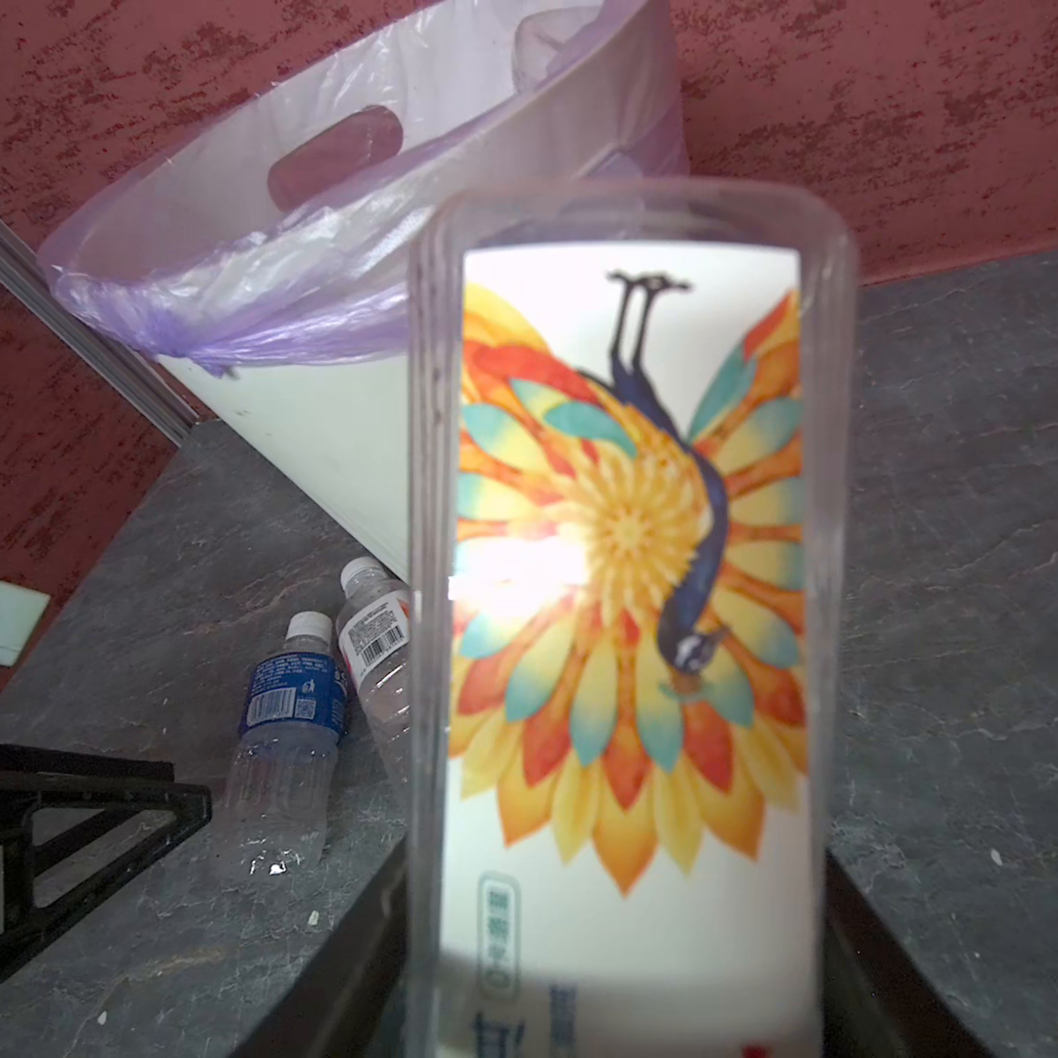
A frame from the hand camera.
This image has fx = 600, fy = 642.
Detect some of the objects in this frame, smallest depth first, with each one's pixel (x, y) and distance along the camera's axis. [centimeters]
white trash bin: [260, 260]; 16.4 cm
clear plastic bottle: [270, 824]; 34.2 cm
clear plastic bottle: [374, 622]; 39.5 cm

